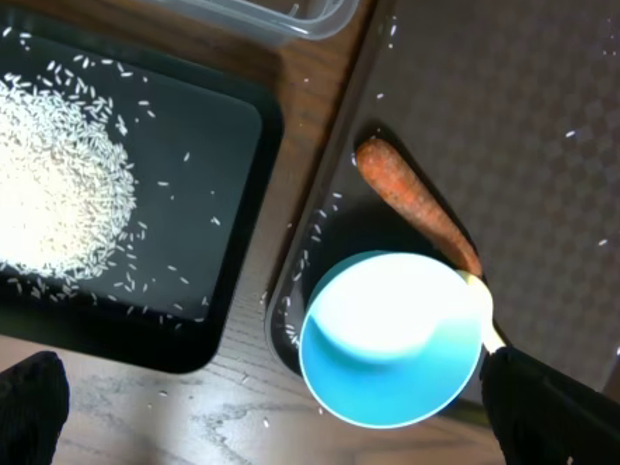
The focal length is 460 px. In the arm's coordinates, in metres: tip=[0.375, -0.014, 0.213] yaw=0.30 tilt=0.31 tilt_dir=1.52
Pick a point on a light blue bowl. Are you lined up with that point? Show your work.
Light blue bowl: at (382, 385)
Going straight down, the gripper lands at: (234, 209)
Offset right in the image ~ 0.106 m
Offset up in the image ~ -0.126 m
Image right, in the arm's axes = (cos(yaw), sin(yaw)) = (cos(0.30), sin(0.30)) = (0.955, 0.296)
Image up, in the arm's axes = (-sin(yaw), cos(yaw)) = (-0.296, 0.955)
Move = offset right * image right + offset up * image up = 0.106 * (0.955, 0.296) + (-0.126) * (-0.296, 0.955) = (0.139, -0.089) m
Goal = tip + move = (0.375, -0.014) + (0.139, -0.089) = (0.514, -0.103) m
Distance to move = sqrt(0.139**2 + (-0.089)**2) = 0.165 m
Lined up (within 0.02 m)? 0.165 >= 0.02, so no
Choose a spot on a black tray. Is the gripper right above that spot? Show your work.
Black tray: at (216, 122)
Going straight down, the gripper lands at: (234, 209)
Offset right in the image ~ -0.011 m
Offset up in the image ~ 0.058 m
Image right, in the arm's axes = (cos(yaw), sin(yaw)) = (cos(0.30), sin(0.30)) = (0.955, 0.296)
Image up, in the arm's axes = (-sin(yaw), cos(yaw)) = (-0.296, 0.955)
Move = offset right * image right + offset up * image up = -0.011 * (0.955, 0.296) + 0.058 * (-0.296, 0.955) = (-0.028, 0.052) m
Goal = tip + move = (0.375, -0.014) + (-0.028, 0.052) = (0.347, 0.038) m
Distance to move = sqrt((-0.028)**2 + 0.052**2) = 0.059 m
Lined up (within 0.02 m)? 0.059 >= 0.02, so no
